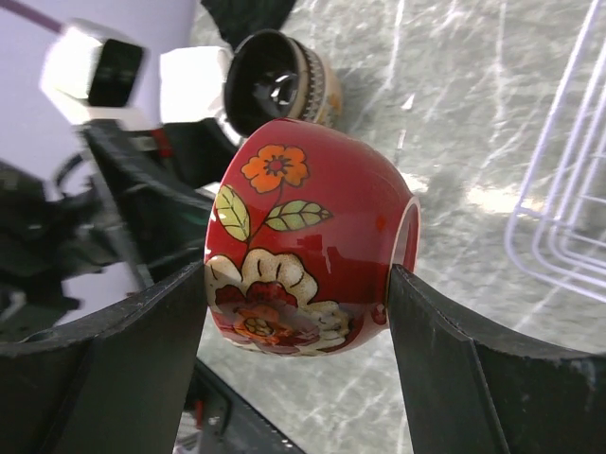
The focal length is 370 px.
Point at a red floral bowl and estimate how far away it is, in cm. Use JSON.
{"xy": [314, 217], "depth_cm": 13.4}
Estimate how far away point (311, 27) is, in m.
0.49
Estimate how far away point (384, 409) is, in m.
0.38
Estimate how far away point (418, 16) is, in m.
0.39
